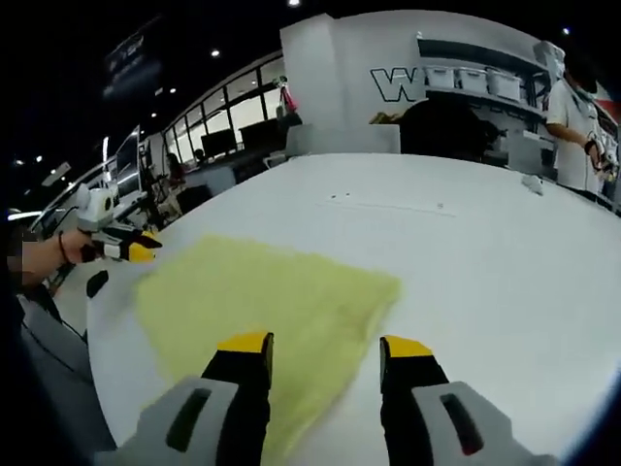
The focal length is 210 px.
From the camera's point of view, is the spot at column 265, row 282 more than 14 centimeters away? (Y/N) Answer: Y.
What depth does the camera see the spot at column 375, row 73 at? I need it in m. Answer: 1.784 meters.
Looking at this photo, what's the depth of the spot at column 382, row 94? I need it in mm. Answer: 1922 millimeters.
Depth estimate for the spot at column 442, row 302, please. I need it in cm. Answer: 17.5 centimeters.
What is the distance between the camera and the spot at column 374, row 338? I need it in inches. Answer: 6.3 inches.
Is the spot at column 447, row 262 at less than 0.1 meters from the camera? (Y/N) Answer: N.
